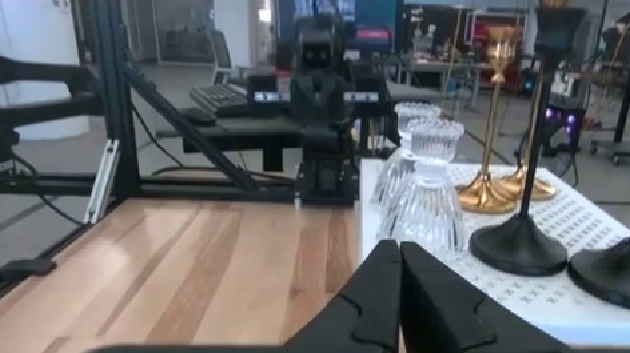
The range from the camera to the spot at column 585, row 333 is 22.6 cm.
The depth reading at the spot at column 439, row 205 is 30.2 cm.
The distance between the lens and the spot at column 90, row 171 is 90.5 cm.
